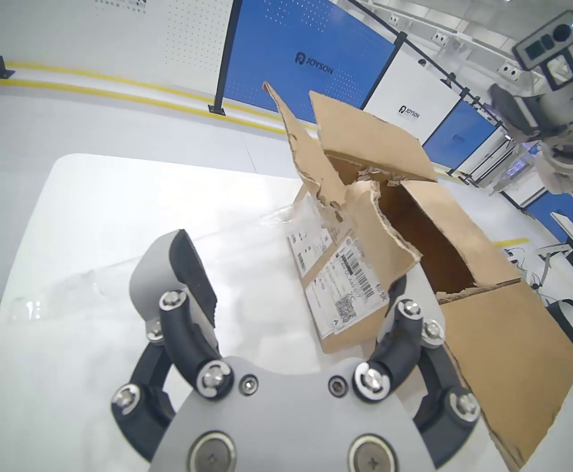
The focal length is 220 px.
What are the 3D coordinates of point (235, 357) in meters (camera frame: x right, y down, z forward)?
(-0.018, 0.038, 0.066)

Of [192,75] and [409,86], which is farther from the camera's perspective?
[409,86]

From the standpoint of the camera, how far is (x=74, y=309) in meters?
0.210

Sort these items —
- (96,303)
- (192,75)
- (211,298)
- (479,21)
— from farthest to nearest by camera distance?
(479,21) > (192,75) > (96,303) > (211,298)

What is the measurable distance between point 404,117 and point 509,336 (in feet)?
10.050

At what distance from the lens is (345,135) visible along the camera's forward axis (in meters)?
0.336

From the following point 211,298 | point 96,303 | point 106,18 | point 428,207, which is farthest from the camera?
point 106,18

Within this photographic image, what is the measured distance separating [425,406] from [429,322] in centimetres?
2.8

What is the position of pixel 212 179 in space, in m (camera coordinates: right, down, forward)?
(-0.156, -0.113, 0.419)

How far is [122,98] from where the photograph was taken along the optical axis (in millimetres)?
1494

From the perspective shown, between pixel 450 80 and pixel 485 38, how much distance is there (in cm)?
331.5

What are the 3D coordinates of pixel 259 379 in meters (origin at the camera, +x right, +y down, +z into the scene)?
(-0.009, 0.042, 0.061)

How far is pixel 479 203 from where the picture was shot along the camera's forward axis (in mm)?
3462

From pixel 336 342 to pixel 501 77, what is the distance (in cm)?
698.8

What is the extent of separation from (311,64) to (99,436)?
240.7 cm

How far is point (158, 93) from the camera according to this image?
1680mm

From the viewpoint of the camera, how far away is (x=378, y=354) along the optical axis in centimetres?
6.8

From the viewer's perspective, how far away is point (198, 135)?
1.591m

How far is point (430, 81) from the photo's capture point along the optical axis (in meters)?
2.236

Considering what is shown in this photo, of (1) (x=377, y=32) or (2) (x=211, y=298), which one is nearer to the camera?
(2) (x=211, y=298)

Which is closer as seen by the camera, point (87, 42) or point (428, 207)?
point (428, 207)

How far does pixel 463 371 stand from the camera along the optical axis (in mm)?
149

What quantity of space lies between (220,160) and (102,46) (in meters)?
1.153
